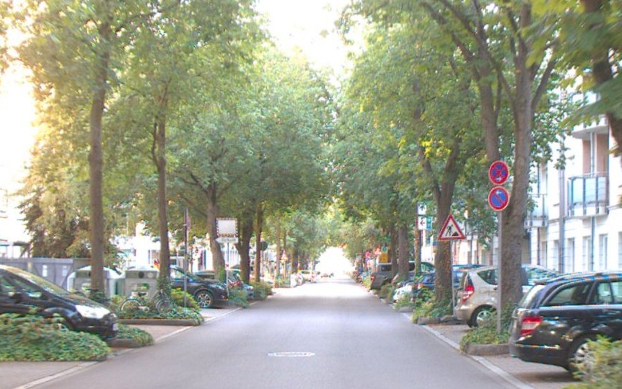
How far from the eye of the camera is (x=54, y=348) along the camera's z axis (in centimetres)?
2007

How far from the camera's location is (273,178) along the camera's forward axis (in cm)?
5994

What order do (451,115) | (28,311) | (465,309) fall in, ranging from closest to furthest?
(28,311) → (465,309) → (451,115)

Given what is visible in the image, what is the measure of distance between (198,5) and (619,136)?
1274 centimetres

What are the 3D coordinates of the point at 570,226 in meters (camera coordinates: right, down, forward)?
(10.21, 1.22, 45.48)

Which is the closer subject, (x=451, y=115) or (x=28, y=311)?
(x=28, y=311)

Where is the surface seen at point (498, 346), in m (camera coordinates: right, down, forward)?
(3.37, 2.61, 20.67)

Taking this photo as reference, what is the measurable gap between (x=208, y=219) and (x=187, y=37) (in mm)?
24470

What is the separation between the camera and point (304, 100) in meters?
52.3

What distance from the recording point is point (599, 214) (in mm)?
39157

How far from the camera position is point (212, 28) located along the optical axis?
2253cm

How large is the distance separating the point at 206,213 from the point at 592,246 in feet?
68.3

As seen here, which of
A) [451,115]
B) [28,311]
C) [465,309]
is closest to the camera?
[28,311]

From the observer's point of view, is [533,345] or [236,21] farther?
[236,21]

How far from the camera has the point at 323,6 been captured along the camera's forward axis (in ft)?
68.4

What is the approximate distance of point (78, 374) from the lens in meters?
17.9

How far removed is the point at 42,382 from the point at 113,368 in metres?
2.46

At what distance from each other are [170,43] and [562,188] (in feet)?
77.8

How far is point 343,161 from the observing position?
4639cm

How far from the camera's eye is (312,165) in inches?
2029

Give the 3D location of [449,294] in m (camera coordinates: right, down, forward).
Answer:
(4.05, 2.78, 33.96)

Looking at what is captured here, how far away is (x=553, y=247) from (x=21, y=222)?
35925 millimetres
